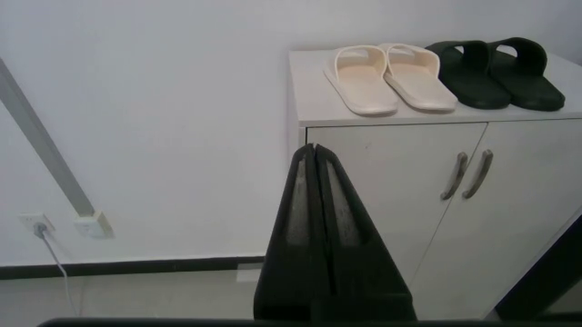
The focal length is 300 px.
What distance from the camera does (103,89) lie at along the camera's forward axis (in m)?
0.542

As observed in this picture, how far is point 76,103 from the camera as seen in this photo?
0.554 metres

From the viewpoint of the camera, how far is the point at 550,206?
1.481 feet

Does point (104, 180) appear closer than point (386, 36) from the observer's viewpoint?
No

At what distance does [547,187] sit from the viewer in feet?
1.397

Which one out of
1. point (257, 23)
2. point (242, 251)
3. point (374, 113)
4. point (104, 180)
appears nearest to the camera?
point (374, 113)

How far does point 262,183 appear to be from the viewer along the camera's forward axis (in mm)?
704

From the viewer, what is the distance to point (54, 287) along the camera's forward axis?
0.854 m

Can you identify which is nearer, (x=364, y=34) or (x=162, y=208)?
(x=364, y=34)

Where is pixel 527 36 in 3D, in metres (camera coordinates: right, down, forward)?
(0.451, -0.247, 0.552)

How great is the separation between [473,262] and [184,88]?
2.065 feet

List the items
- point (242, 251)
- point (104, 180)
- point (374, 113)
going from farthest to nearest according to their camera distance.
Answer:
point (242, 251), point (104, 180), point (374, 113)

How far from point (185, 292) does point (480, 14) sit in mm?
961

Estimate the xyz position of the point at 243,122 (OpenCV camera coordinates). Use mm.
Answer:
(-93, -92, 603)

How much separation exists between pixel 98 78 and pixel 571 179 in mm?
776

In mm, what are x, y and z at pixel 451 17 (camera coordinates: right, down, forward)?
(288, -266, 520)

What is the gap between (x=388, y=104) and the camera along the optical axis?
1.073 feet

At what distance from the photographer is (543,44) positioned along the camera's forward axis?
564 mm

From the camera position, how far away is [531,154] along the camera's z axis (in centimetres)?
38.5

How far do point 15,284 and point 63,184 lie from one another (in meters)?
0.471

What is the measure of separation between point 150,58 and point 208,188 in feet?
1.014

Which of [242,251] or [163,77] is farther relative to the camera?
[242,251]

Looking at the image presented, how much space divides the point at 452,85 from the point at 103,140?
636 millimetres
